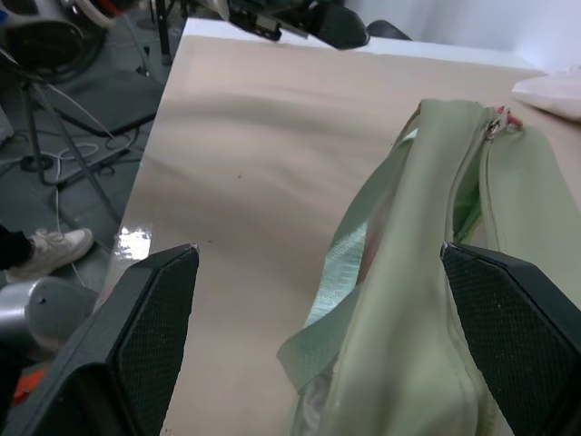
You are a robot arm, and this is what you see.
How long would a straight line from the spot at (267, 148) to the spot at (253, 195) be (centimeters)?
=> approx. 8.7 centimeters
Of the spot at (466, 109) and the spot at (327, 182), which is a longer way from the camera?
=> the spot at (327, 182)
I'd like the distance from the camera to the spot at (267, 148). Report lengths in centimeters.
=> approx. 42.1 centimeters
